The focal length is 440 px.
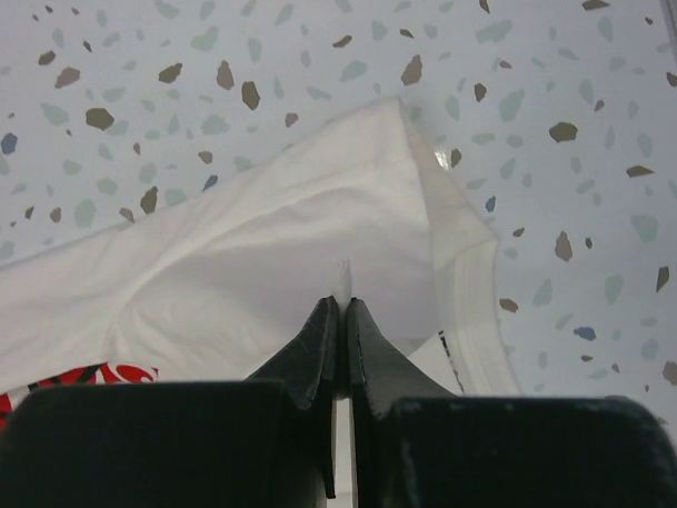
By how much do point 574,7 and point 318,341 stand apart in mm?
324

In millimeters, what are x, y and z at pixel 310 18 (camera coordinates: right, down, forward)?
(-20, -167, 310)

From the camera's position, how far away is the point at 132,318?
31.2 centimetres

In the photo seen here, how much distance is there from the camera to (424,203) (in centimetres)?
29.6

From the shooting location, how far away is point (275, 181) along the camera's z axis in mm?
308

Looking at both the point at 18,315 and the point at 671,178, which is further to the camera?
the point at 18,315

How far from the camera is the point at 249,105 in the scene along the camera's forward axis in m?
0.314

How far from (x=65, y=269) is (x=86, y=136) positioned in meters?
0.099

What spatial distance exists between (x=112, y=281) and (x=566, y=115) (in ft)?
1.129

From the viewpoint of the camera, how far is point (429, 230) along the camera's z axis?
11.78 inches

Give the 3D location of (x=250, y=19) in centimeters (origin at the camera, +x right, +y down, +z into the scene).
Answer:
(-6.3, -16.8, 31.2)

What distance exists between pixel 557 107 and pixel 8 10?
15.82 inches

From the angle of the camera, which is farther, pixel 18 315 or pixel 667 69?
pixel 18 315

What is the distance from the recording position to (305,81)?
0.311 meters

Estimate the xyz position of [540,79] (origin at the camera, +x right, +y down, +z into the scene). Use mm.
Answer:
(142, -122, 302)

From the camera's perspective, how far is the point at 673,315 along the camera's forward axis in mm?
301

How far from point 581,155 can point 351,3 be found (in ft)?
0.637

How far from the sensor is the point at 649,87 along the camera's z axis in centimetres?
29.8

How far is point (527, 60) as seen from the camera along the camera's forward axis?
0.303 metres

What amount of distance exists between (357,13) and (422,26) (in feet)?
0.155
